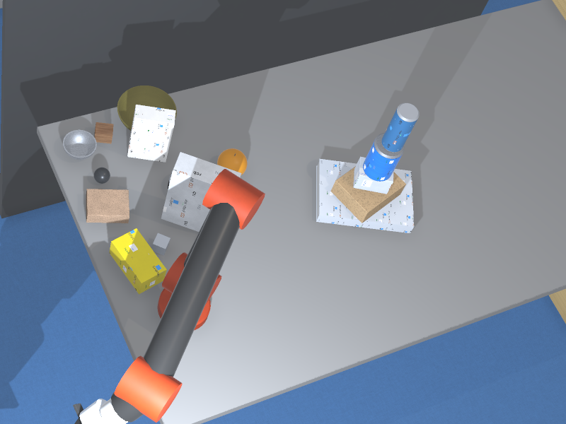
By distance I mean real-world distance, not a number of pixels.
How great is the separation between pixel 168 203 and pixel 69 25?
0.565m

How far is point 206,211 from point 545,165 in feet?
3.238

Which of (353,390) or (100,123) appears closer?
(100,123)

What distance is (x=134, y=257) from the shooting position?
8.964ft

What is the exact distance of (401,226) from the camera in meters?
2.968

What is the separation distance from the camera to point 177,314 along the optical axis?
2.364 m

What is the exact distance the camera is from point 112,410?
234.1 cm

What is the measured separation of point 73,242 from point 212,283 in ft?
4.506

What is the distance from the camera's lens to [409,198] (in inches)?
118.45

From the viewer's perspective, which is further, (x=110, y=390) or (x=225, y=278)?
(x=110, y=390)

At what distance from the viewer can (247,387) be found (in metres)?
2.690

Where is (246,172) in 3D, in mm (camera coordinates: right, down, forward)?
(-92, -99, 2986)

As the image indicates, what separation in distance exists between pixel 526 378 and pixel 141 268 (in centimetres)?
158.3

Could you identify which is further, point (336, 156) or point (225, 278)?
point (336, 156)

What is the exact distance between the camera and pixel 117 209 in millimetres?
2814

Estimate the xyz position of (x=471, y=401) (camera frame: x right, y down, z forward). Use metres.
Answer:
(0.588, 0.592, 3.701)

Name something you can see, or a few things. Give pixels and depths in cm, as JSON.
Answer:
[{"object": "bowl", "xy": [79, 144], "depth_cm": 292.1}, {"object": "can", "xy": [380, 161], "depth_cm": 280.4}]

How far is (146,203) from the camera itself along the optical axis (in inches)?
113.39
